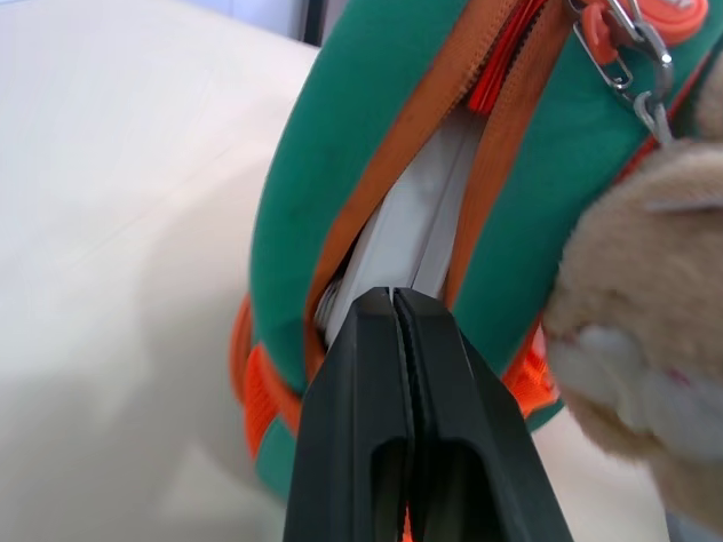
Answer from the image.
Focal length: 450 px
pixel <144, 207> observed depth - 30 cm
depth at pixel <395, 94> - 9 cm
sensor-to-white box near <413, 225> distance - 10 cm
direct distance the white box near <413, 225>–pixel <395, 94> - 3 cm
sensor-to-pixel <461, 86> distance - 9 cm
